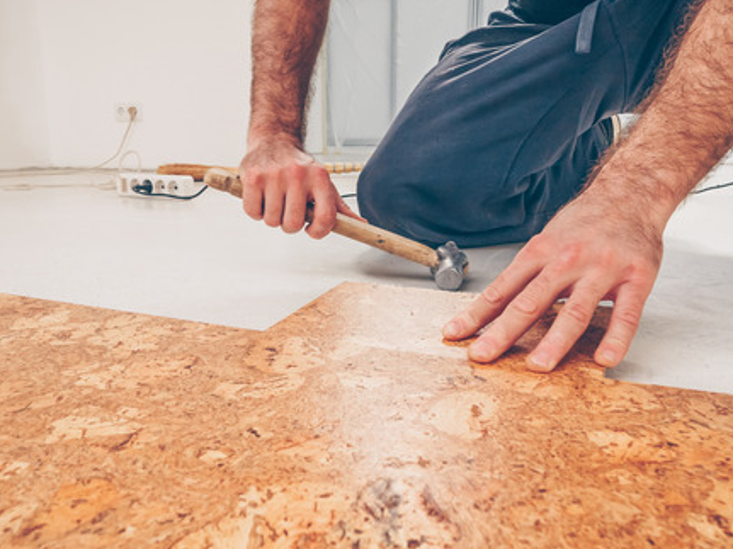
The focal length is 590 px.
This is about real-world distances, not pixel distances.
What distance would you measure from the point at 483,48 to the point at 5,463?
53.7 inches

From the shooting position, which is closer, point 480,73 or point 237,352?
point 237,352

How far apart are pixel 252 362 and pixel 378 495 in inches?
11.2

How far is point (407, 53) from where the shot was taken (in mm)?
4238

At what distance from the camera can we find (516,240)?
4.89 feet

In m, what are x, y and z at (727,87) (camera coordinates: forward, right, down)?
(0.74, 0.46, -0.24)

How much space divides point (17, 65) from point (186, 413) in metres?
3.97

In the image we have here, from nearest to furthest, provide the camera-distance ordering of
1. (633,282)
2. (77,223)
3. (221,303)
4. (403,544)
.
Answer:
(403,544)
(633,282)
(221,303)
(77,223)

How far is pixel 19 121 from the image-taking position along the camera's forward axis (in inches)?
146

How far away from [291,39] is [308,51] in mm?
46

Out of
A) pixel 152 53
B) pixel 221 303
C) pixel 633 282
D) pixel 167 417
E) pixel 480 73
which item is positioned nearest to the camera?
pixel 167 417

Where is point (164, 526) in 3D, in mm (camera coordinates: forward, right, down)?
(404, -139, 172)

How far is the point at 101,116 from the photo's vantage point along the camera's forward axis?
3.68m

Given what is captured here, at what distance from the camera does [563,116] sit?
1.30 metres

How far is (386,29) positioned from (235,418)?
4.21 meters

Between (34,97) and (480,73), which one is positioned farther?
(34,97)

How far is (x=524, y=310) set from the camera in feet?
2.19

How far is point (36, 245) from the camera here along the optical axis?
1428 mm

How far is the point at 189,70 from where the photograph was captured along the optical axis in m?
3.39

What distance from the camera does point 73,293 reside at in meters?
1.01

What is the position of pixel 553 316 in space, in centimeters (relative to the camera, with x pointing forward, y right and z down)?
(85, 27, 6)

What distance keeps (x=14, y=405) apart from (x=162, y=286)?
504 millimetres
